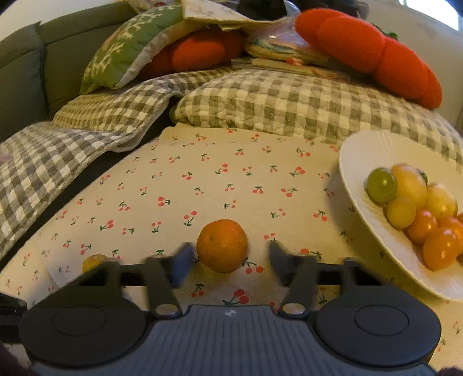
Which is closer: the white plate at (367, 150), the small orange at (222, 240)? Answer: small orange
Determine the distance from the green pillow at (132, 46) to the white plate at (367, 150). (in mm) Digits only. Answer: 445
